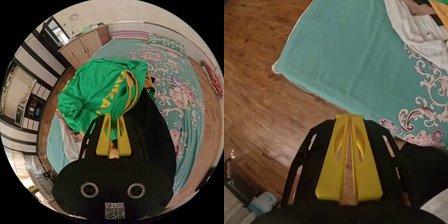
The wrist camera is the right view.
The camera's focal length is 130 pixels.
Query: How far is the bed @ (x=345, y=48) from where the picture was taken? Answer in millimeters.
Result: The estimated depth of the bed @ (x=345, y=48) from the camera is 468 millimeters.
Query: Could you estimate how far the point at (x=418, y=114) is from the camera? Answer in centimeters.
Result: The point at (x=418, y=114) is at a depth of 45 centimeters.
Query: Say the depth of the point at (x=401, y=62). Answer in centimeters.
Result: The point at (x=401, y=62) sits 44 centimeters from the camera.
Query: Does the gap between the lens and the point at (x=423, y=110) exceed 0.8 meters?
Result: nope
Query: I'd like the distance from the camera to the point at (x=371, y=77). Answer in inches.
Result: Measured from the camera, the point at (x=371, y=77) is 18 inches away.
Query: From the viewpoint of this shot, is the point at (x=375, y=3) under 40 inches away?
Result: yep
